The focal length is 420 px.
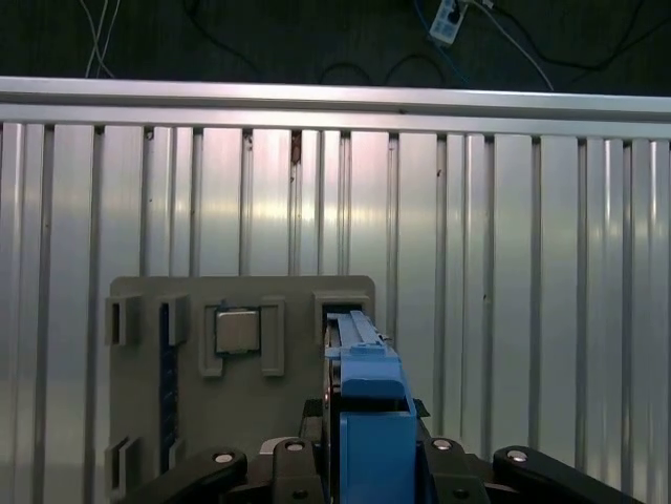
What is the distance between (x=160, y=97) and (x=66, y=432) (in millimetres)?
278

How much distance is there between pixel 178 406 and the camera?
0.322 m

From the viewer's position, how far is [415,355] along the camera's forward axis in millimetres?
337

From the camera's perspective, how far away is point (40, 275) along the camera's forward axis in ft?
1.082

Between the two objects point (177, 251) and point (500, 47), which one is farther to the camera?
point (500, 47)

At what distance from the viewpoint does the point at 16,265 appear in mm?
329

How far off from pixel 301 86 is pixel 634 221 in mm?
301

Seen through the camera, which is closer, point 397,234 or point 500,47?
point 397,234

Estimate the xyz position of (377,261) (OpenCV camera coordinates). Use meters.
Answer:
(0.036, 0.003, 0.339)

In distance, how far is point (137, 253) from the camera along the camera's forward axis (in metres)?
0.333

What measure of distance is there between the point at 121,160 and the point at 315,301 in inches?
7.71

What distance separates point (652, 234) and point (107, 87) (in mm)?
469

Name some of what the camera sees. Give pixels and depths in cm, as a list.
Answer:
- disk [367,411]: 11.8 cm

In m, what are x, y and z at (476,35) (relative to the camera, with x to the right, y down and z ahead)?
(0.418, -0.653, 1.207)

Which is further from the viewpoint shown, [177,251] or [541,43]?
[541,43]

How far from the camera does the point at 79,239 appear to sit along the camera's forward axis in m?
0.332

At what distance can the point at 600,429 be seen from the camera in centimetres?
34.1

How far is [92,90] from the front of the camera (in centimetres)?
33.3
